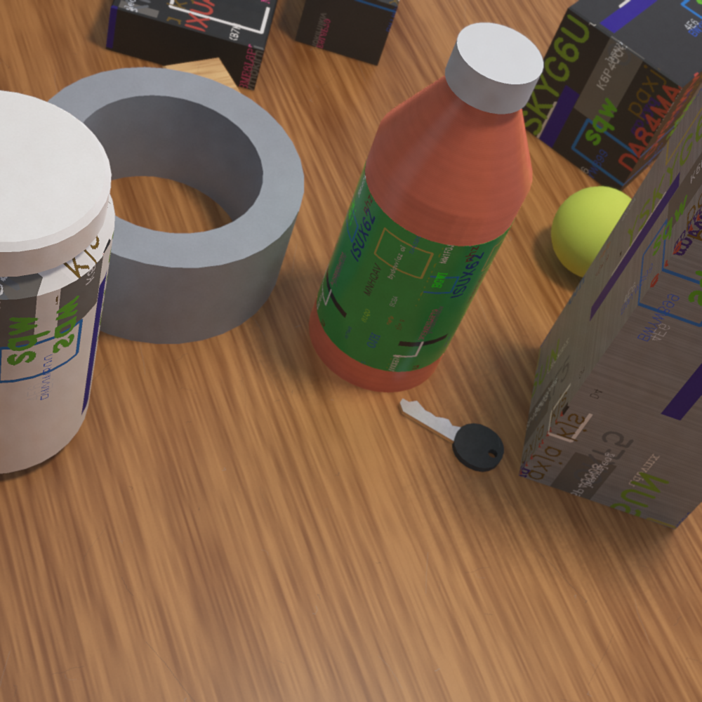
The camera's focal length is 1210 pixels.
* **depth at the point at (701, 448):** 46 cm
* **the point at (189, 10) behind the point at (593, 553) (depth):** 9 cm
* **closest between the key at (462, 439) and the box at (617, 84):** the key
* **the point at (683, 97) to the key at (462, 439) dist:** 21 cm
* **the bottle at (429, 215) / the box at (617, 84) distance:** 20 cm
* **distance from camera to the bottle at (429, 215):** 42 cm
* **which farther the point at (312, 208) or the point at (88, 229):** the point at (312, 208)
